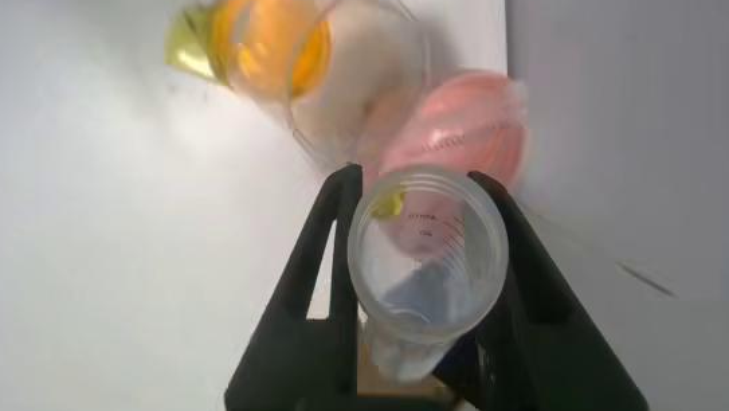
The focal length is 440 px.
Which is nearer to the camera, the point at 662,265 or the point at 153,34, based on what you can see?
the point at 153,34

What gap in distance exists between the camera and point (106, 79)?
0.770 feet

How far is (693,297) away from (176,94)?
44.5 cm

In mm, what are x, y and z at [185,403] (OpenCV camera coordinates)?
(-153, 170, 376)

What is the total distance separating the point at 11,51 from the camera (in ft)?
0.682

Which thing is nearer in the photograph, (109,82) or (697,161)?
(109,82)

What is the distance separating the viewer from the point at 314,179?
34.2 cm

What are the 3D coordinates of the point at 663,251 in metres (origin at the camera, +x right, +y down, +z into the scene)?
(0.267, 0.041, 0.378)

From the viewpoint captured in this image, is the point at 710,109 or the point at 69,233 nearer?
the point at 69,233

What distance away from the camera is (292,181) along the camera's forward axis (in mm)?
331

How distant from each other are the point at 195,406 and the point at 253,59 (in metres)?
0.299

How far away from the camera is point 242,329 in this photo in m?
0.373

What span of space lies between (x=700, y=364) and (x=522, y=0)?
38.5 cm

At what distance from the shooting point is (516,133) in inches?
13.77

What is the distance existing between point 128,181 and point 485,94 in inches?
9.80

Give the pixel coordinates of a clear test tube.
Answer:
[427, 247]

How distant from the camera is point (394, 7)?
311 millimetres

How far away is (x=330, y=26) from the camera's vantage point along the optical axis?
0.292m
